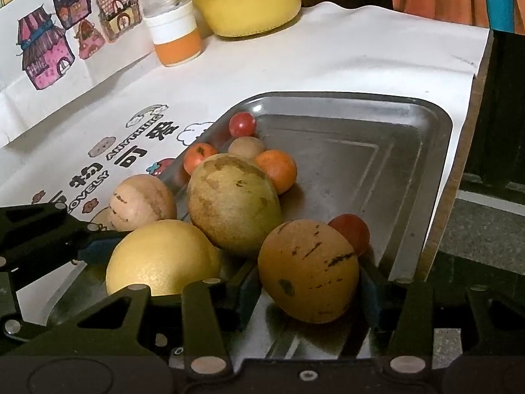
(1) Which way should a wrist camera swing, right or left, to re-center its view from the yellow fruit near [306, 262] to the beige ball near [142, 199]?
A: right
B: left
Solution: B
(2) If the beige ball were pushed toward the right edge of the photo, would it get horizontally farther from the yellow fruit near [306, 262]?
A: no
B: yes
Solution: A
